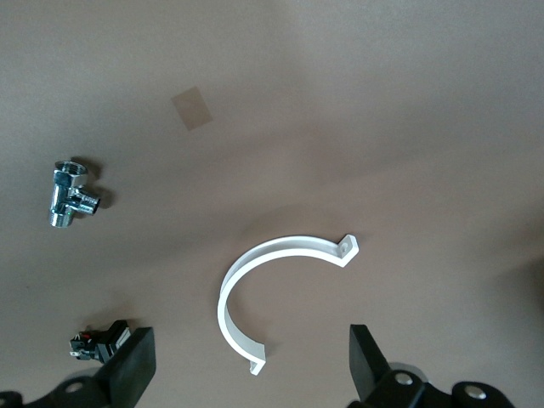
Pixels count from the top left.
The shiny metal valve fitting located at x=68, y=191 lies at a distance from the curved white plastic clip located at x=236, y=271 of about 0.163 m.
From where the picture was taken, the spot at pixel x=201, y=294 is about 0.353 m away.
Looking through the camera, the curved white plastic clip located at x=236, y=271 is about 0.320 m away.
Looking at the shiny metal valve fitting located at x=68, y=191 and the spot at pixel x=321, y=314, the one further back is the spot at pixel x=321, y=314.
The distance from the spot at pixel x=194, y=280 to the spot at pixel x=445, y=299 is 0.288 m.
